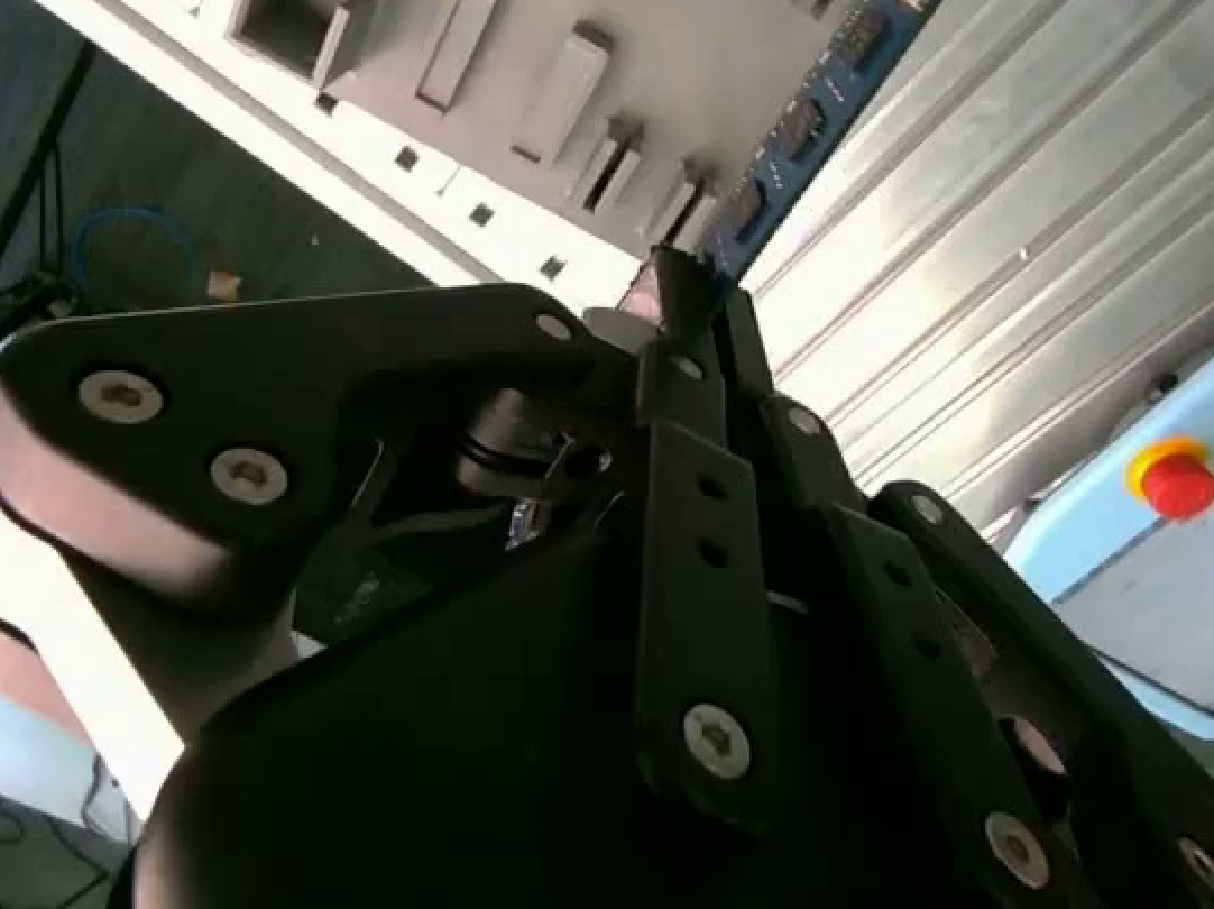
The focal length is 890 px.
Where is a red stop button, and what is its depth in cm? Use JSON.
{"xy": [1174, 479], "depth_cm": 25.6}
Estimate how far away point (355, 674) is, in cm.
6.7
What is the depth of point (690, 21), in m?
0.196
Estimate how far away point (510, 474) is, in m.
0.113
